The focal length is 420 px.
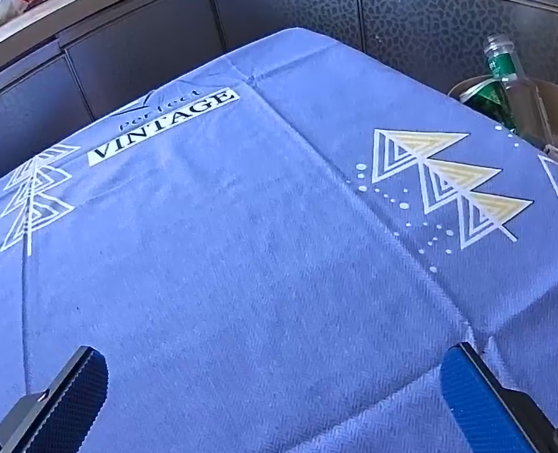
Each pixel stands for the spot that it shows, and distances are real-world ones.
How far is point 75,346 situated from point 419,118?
0.323 m

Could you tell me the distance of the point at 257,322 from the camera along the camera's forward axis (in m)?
0.238

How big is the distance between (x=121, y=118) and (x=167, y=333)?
1.004 feet

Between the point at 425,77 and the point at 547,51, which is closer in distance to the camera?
the point at 547,51

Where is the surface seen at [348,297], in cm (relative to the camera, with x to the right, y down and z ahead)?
(4.0, 4.1, 23.9)

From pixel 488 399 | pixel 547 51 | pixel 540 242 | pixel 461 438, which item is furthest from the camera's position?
pixel 547 51

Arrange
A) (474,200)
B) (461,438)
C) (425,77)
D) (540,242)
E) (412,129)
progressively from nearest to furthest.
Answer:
(461,438)
(540,242)
(474,200)
(412,129)
(425,77)

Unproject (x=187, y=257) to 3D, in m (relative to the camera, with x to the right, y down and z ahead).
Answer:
(-0.063, 0.021, 0.282)

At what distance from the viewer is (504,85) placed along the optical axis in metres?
0.416

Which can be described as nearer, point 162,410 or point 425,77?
point 162,410

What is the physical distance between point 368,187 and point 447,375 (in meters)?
0.202

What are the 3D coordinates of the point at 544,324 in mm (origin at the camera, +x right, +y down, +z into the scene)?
(153, 56, 201)

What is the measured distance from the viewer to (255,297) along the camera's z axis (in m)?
0.250

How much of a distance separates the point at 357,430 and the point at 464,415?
107 mm

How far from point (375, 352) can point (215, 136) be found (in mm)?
249

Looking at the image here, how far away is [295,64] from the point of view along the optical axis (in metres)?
0.447

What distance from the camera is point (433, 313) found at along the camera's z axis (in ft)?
0.726

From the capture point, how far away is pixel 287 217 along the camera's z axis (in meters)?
0.290

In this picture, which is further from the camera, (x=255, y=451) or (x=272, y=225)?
(x=272, y=225)

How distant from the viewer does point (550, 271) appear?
22.1 cm

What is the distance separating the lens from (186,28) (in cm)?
84.3

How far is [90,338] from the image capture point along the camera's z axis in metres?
0.247

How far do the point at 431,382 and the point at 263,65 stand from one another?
0.390 m
